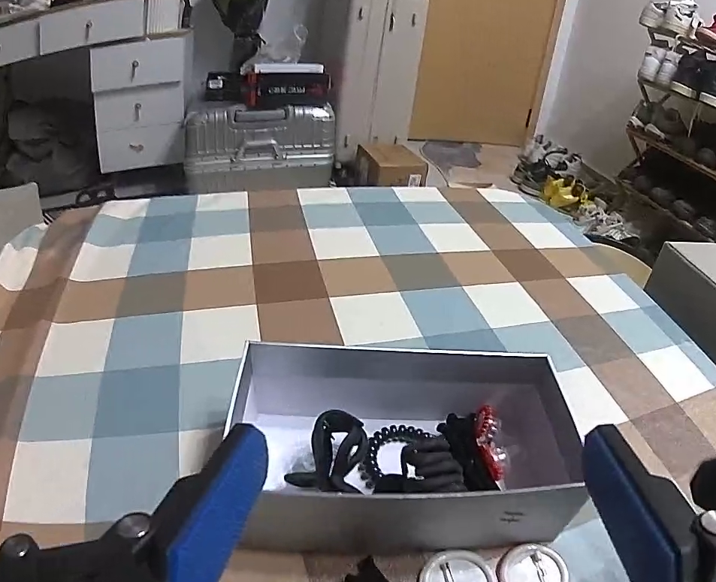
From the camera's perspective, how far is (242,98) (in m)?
1.345

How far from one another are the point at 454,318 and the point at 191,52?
1.617 meters

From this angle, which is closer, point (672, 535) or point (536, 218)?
point (672, 535)

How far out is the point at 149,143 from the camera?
1475mm

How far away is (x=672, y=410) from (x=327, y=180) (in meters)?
1.311

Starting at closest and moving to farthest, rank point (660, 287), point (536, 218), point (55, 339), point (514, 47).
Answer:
point (55, 339) < point (660, 287) < point (536, 218) < point (514, 47)

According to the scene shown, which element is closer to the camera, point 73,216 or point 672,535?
point 672,535

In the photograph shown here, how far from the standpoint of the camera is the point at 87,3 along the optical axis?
1106 mm

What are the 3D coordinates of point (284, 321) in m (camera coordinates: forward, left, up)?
(0.375, 0.060, -0.025)

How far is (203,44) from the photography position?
1641mm

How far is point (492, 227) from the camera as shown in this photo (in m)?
0.549

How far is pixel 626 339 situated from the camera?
387 millimetres

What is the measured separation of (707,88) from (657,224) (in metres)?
0.561

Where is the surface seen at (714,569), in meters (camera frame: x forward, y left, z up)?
(0.049, -0.057, -0.046)

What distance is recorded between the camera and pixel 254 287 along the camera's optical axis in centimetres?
41.2

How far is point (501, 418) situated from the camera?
0.936ft

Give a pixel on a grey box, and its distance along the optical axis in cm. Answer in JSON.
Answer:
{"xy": [417, 516], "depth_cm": 19.5}

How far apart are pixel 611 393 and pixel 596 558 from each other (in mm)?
153

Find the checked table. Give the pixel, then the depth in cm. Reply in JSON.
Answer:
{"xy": [349, 278], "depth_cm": 43.2}
